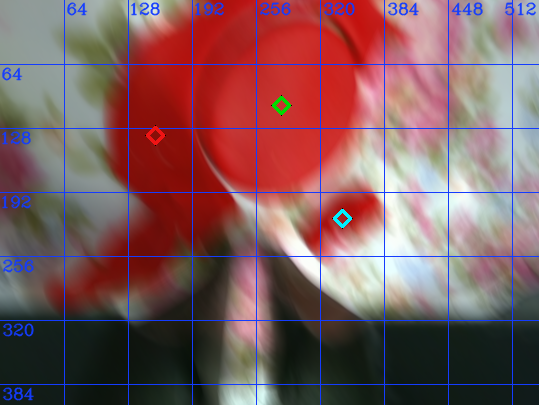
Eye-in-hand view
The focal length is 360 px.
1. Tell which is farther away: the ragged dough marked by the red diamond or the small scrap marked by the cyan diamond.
The small scrap
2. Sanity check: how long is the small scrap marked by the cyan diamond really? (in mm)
38 mm
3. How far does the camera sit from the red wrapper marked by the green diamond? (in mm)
125 mm
